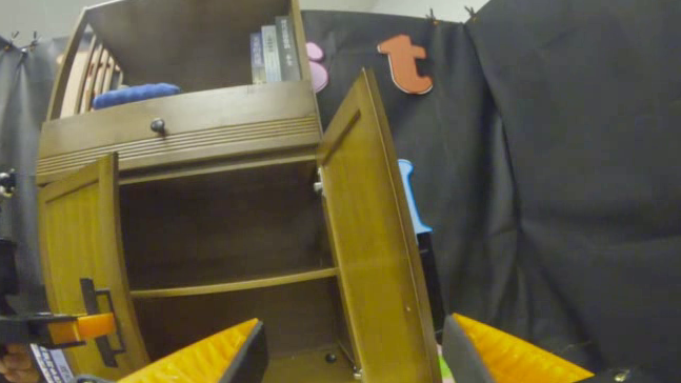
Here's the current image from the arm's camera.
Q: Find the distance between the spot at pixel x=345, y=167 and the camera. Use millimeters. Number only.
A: 417
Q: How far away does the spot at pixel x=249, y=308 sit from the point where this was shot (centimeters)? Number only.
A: 80.7
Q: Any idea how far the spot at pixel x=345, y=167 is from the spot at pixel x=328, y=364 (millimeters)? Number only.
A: 583
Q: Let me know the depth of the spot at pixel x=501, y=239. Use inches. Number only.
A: 38.5
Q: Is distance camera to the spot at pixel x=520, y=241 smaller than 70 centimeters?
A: no
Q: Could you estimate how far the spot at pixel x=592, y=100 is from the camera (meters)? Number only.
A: 0.727
